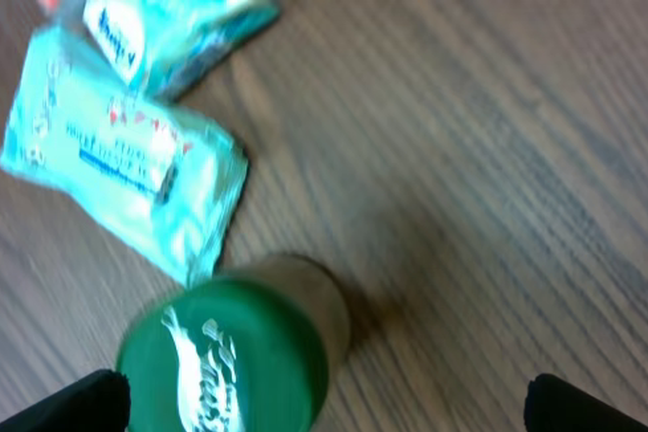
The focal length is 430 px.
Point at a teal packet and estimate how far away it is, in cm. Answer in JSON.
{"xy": [142, 158], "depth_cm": 19.1}
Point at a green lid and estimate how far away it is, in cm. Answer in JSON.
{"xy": [245, 337], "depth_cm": 12.3}
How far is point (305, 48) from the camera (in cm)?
20.4
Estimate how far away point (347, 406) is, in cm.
21.1
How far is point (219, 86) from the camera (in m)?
0.212
